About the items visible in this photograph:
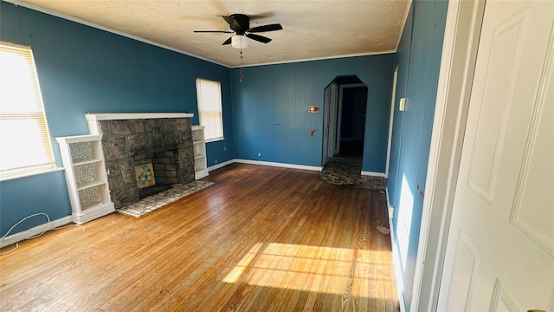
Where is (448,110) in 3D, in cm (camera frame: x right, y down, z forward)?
(79, -21, 103)

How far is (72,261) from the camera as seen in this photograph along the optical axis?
2240 millimetres

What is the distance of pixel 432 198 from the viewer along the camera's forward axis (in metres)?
1.13

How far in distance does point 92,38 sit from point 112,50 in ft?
0.88

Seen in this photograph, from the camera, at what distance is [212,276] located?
6.73 ft

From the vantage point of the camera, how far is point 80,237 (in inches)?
104

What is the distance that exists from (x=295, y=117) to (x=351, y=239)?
362 centimetres

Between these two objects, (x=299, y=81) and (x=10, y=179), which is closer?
(x=10, y=179)

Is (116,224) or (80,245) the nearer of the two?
(80,245)

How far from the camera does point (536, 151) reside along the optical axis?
0.62 metres

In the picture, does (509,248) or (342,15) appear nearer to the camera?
(509,248)

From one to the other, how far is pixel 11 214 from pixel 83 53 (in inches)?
84.0

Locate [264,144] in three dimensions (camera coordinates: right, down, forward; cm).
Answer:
(-34, -32, 607)

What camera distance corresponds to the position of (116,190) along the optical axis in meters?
3.38

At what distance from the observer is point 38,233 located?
2.71 m

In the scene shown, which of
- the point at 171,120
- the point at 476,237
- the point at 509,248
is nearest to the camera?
the point at 509,248

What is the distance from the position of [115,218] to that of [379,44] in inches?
200

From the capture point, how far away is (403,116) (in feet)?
8.03

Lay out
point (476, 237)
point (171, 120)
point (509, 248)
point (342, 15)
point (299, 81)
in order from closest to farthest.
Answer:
point (509, 248) < point (476, 237) < point (342, 15) < point (171, 120) < point (299, 81)

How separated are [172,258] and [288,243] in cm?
123

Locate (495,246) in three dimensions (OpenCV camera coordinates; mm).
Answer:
(750, 310, 769)

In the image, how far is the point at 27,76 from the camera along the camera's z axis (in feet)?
8.45

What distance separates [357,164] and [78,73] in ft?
19.4
